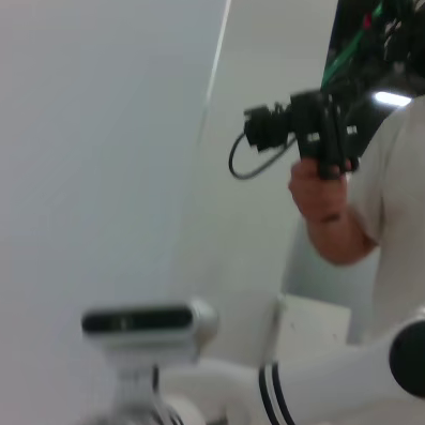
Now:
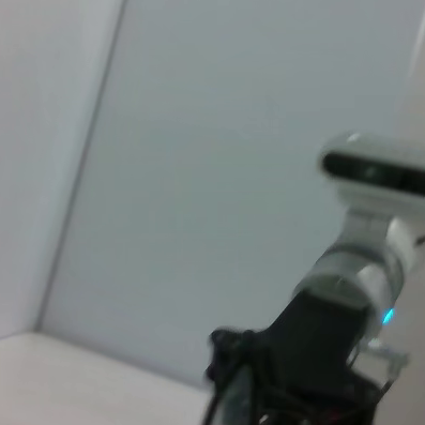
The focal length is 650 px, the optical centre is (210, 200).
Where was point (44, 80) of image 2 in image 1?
out of view
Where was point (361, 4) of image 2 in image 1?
[138, 113]
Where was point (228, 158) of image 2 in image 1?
[5, 274]
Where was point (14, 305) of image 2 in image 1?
out of view
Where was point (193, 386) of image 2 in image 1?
out of view
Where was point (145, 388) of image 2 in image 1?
out of view
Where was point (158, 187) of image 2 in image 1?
out of view
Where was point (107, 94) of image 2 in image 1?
out of view
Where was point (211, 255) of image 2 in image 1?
out of view
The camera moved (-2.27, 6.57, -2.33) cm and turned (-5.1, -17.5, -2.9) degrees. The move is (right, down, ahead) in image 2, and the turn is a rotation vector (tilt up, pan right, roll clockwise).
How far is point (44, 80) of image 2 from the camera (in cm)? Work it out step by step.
Match in image 1: out of view, so can't triangulate
Depth ≈ 75.3 cm
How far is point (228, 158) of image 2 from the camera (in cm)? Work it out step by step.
Match in image 1: (5, 274)
Lens distortion: small
Corrected for the turn = (5, 274) rotated by (5.1, 17.5, 2.9) degrees = (209, 208)
Parallax in y = 208 - 158 = 50 px
Pixels from centre = 208 - 200 = 8 px
Depth = (focal length × move down - pixels from centre × move ahead) / parallax = (650 × 6.57 - 8 × (-2.33)) / 50 = (4270.5 - (-18.64)) / 50 = 4289.14 / 50 = 85.8 cm
